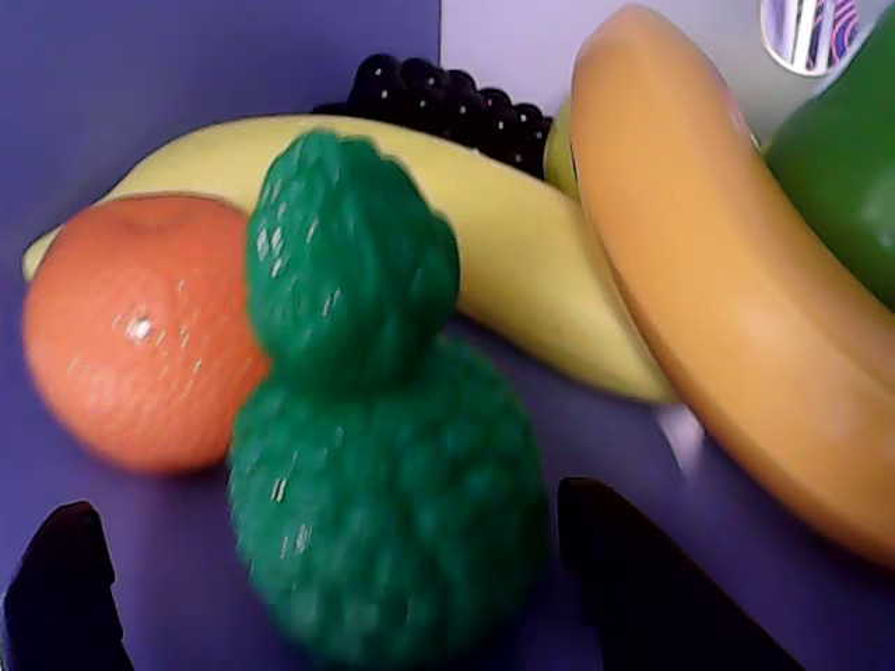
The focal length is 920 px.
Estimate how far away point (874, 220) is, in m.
0.17
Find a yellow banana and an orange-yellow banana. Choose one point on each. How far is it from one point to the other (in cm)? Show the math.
Yellow banana: pixel (518, 267), depth ≈ 18.0 cm
Orange-yellow banana: pixel (713, 280), depth ≈ 14.5 cm
Offset across the image ≈ 3.0 cm
Depth offset = 18.0 - 14.5 = 3.5 cm
Distance = √(offset across the image² + depth offset²) = √(3.0² + 3.5²) = 4.6 cm
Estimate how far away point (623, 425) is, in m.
0.18
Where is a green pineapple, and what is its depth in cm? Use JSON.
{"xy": [385, 463], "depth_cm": 10.5}
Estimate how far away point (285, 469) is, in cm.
10.6
